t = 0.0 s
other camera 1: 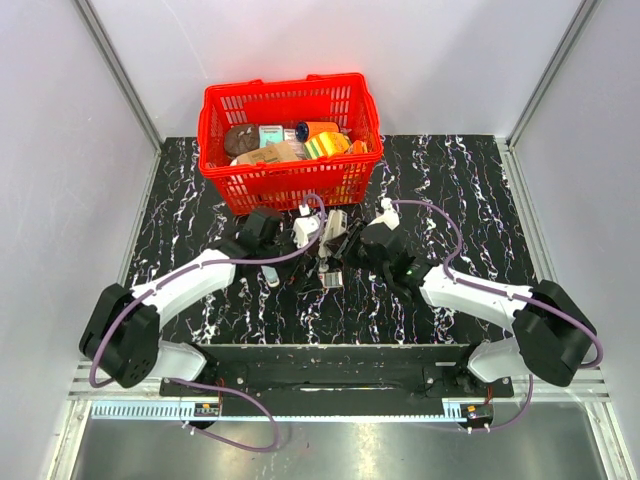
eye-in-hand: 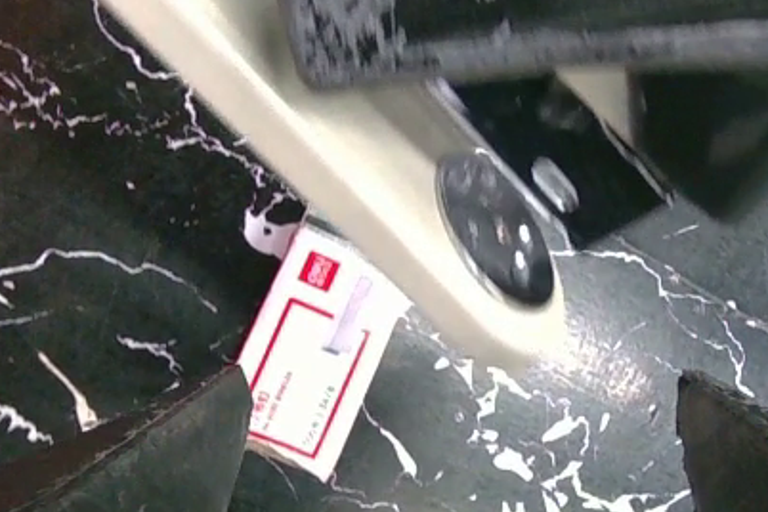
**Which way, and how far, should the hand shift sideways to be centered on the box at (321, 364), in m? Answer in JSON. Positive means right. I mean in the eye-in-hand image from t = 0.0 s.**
{"right_m": -0.042}

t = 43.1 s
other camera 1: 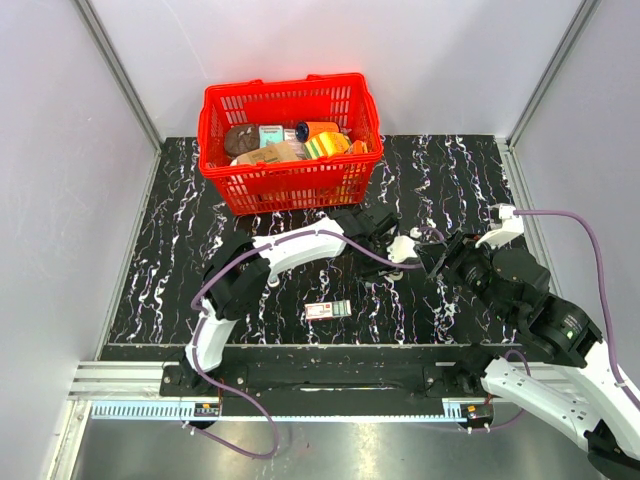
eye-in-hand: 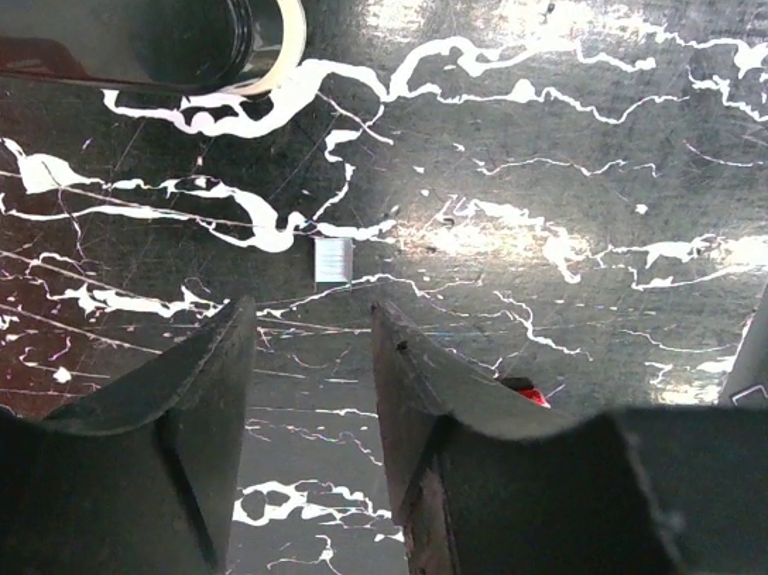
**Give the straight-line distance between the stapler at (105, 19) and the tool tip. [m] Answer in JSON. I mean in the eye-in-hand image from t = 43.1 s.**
{"result_m": 0.086}

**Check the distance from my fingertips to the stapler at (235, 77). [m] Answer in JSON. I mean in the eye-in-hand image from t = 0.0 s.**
{"result_m": 0.081}

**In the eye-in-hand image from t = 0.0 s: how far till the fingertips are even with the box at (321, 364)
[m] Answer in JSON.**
{"result_m": 0.047}

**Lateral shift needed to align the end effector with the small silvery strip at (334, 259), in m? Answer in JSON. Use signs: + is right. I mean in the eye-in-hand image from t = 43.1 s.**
{"right_m": 0.007}

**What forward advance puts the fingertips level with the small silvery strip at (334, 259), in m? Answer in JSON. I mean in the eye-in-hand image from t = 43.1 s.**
{"result_m": 0.038}

